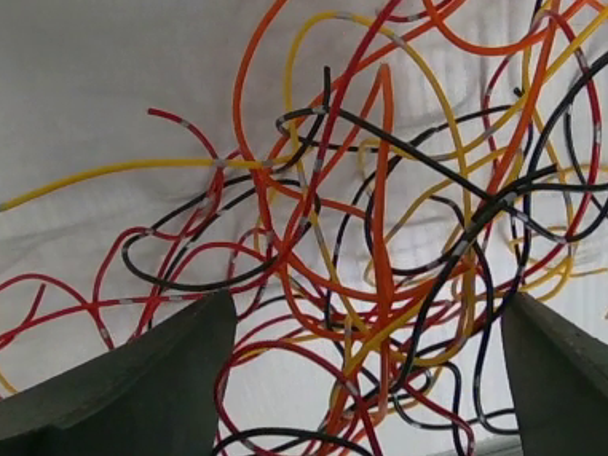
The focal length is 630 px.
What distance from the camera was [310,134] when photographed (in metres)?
0.168

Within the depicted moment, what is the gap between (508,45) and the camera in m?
0.165

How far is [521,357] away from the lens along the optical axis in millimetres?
129

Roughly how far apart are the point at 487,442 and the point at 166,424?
19.7 centimetres

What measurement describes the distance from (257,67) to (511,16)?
0.224ft

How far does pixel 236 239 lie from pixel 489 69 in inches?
3.45

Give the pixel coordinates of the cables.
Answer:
[401,224]

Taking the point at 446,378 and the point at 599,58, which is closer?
the point at 599,58

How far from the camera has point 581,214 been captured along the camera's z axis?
0.636 feet

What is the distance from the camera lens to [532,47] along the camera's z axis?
0.165 m

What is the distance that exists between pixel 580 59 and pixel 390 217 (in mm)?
71

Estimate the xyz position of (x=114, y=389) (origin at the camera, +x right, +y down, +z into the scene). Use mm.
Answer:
(-26, 22, 90)

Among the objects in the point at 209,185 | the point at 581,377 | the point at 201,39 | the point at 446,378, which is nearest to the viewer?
the point at 581,377

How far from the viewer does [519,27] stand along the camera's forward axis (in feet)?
0.535

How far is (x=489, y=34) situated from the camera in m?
0.163

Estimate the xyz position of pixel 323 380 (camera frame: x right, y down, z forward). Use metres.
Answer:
(0.007, 0.055, 0.227)

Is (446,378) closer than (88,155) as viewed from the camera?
No

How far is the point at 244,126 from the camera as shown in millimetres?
171
